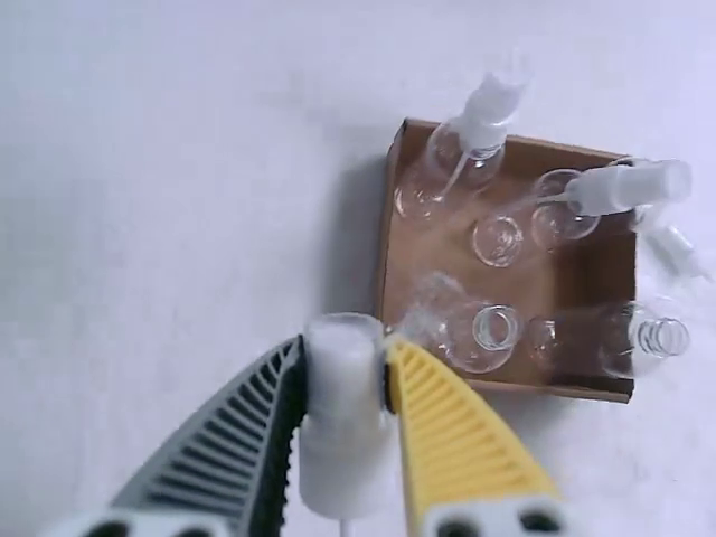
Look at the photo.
Give me the depth of the spot at (364, 27). (in centimetres) Answer in a sentence.
Answer: The distance from the camera to the spot at (364, 27) is 37.7 cm.
Find the real distance, not the image one, between the spot at (659, 278) and the spot at (453, 365). (in centimetres) Answer in a sentence.
Answer: The vector from the spot at (659, 278) to the spot at (453, 365) has a length of 18.5 cm.
Find the depth of the spot at (659, 278). (in centimetres) Answer in a sentence.
Answer: Along the camera's viewing axis, the spot at (659, 278) is 38.9 cm out.
